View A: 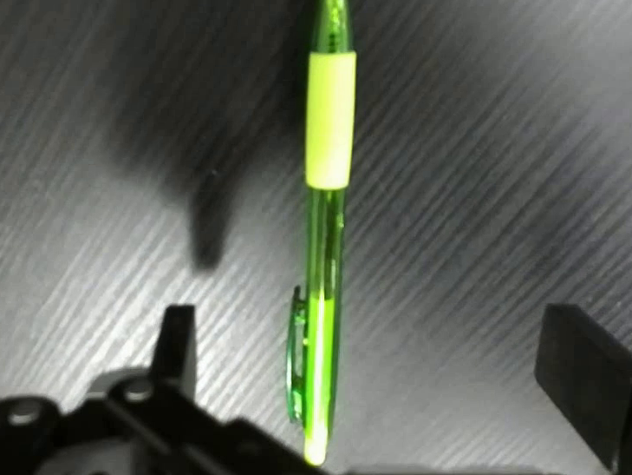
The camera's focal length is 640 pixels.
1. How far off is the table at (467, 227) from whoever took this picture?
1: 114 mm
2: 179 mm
2
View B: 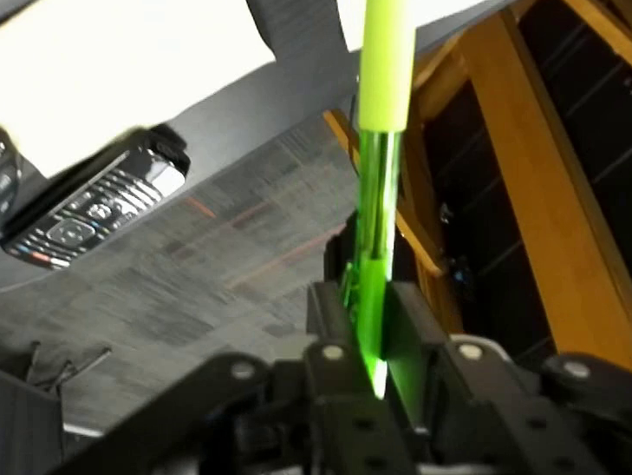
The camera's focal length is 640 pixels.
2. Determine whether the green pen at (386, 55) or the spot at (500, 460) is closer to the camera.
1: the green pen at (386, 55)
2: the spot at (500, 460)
2
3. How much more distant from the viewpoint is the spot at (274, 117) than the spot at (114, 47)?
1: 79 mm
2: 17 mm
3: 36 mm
1
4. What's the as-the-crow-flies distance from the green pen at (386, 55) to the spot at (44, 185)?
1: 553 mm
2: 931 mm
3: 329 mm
3
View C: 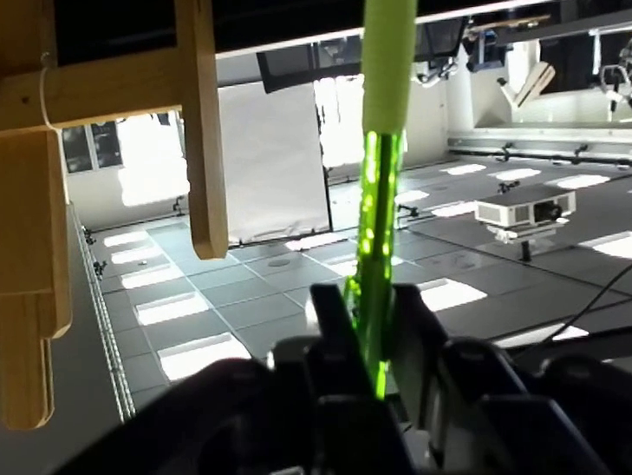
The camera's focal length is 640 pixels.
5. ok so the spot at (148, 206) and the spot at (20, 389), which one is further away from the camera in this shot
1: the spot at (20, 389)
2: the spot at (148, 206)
2
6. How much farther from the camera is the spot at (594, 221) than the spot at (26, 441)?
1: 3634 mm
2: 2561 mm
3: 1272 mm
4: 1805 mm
1
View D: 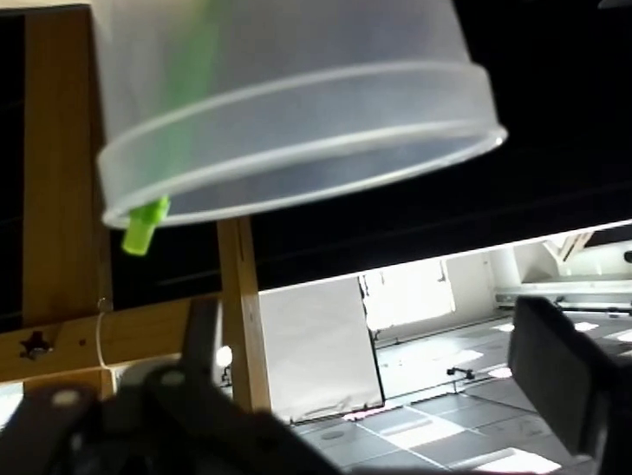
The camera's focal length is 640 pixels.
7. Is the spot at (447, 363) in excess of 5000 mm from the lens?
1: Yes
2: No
1
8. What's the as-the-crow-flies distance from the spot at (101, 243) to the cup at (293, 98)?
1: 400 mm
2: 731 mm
2
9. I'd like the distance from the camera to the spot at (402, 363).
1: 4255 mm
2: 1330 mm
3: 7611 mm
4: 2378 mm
3
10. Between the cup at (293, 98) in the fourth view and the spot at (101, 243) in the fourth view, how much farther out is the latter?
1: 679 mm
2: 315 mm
1
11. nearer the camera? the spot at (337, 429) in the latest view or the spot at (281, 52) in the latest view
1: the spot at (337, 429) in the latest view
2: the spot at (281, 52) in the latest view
2
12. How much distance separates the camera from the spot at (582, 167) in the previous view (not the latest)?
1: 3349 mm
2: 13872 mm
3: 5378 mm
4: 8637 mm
4
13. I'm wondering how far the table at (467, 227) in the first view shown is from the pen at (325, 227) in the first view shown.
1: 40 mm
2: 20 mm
1
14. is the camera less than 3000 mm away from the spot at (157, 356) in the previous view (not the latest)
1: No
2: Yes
1
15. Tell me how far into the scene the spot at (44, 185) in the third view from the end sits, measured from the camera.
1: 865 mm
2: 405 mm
2
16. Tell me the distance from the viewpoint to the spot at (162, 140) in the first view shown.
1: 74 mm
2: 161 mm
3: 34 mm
2
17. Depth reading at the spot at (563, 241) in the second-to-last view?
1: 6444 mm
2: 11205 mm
1
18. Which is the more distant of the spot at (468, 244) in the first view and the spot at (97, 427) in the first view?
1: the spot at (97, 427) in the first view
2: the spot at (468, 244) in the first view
2
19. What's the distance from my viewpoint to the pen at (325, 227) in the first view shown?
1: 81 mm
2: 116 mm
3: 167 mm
3
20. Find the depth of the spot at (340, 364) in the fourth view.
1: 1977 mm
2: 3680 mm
2
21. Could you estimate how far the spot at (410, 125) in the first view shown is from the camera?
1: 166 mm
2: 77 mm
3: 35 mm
1
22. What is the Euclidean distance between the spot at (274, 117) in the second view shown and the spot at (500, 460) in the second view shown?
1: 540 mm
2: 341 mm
2
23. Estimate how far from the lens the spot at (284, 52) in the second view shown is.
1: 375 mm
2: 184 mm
1
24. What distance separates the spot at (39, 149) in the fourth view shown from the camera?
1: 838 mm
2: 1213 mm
1
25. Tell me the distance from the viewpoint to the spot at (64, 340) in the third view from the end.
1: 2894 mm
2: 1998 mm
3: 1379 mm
2
